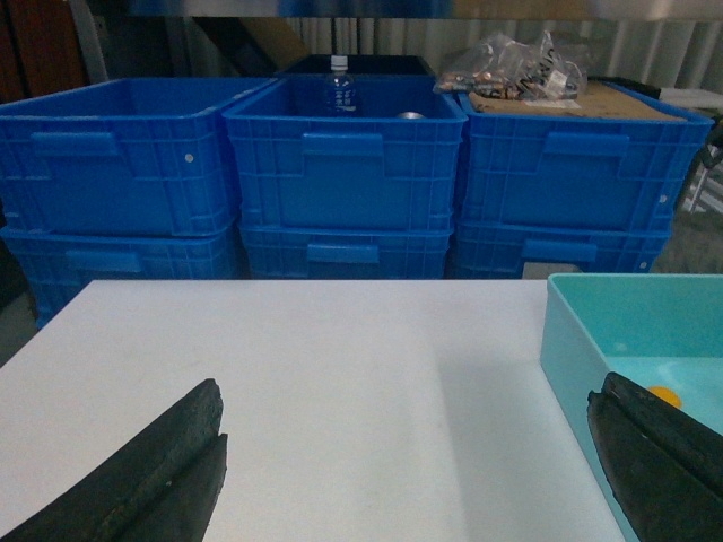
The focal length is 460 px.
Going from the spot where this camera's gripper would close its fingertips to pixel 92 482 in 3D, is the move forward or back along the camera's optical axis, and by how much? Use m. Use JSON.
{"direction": "back", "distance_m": 0.031}

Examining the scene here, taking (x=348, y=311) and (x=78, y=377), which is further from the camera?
(x=348, y=311)

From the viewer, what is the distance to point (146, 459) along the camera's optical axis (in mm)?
74

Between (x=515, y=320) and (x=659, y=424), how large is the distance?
488mm

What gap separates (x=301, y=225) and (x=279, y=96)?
12.69 inches

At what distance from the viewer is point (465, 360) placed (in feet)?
1.60

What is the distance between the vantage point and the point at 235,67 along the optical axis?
133.8 centimetres

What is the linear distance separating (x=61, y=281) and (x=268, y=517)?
52.6 centimetres

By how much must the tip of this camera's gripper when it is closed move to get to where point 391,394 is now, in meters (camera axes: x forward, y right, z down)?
(0.346, 0.009, 0.086)

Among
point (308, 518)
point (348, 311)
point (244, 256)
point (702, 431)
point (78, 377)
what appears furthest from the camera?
point (244, 256)

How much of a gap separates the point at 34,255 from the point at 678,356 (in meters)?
0.83

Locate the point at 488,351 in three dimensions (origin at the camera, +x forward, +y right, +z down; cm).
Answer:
(50.2, 12.6, 7.5)

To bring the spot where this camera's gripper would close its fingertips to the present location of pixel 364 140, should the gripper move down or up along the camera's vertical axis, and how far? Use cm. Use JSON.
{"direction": "up", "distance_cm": 20.1}

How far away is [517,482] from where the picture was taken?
0.36 m

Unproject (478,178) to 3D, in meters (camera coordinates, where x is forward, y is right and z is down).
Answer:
(0.653, 0.150, -0.149)

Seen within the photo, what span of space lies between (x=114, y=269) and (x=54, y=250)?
0.09 meters

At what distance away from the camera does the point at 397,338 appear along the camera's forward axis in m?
0.52

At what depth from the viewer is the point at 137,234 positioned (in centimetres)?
62.0

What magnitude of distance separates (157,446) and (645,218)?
0.74 metres

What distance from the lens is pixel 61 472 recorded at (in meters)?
0.37

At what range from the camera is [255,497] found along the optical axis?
349 mm

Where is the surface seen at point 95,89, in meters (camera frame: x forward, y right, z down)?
(0.787, -0.481, -0.336)

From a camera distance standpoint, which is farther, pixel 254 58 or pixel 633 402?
pixel 254 58

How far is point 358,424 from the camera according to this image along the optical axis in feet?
1.36

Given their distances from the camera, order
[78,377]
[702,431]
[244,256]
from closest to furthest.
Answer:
[702,431] < [78,377] < [244,256]

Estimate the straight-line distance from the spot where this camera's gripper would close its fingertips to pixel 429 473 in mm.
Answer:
300
